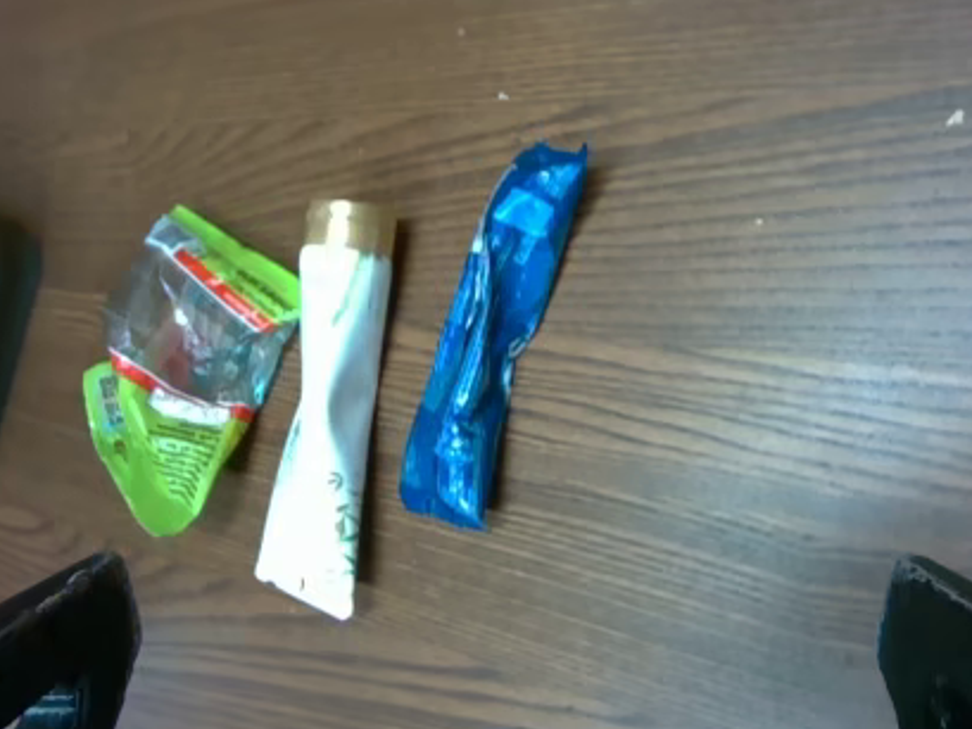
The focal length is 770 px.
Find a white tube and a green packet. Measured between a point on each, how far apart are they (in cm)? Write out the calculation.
White tube: pixel (307, 554), depth ≈ 39.8 cm
Green packet: pixel (203, 309), depth ≈ 45.4 cm
Gap across the image ≈ 14.8 cm
Depth gap = 45.4 − 39.8 = 5.6 cm
Straight-line distance = √(gap across the image² + depth gap²) = √(14.8² + 5.6²) = 15.8 cm
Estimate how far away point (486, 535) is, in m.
0.382
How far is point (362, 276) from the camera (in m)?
0.399
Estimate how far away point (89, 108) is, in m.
0.595
